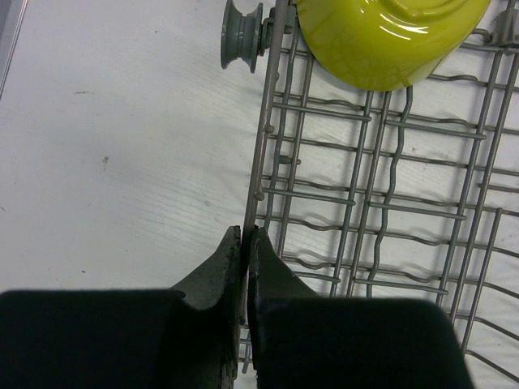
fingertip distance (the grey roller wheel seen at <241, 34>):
3.7 inches.
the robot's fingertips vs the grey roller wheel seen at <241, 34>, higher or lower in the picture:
Lower.
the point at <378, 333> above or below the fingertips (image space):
Below.
